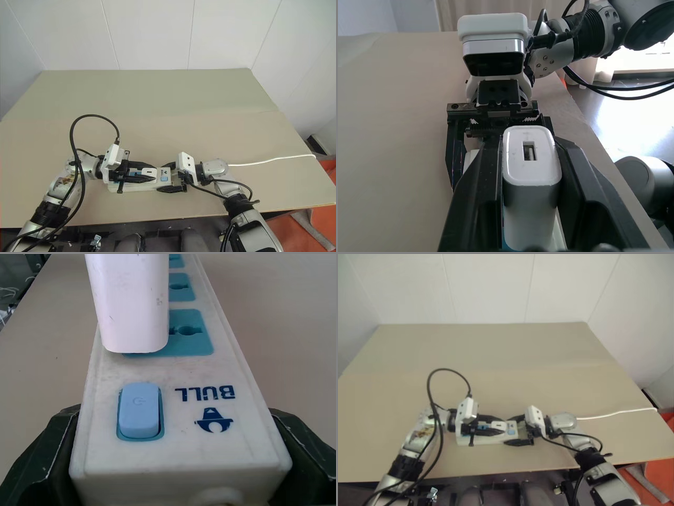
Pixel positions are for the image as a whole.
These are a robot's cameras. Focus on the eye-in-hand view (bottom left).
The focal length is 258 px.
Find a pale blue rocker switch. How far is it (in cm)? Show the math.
Location: (138, 409)
Opposite edges: (118, 410), (160, 410)
Span in pixels = 160 - 118 = 42 px
Physical span ≈ 1.1 cm
Depth = focal length * physical span / span in pixels = 258 * 1.1 / 42 = 6.8 cm
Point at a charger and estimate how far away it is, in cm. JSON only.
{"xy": [125, 289], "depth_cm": 6.9}
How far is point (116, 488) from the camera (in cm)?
6.4
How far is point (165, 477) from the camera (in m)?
0.06
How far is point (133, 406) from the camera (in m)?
0.07
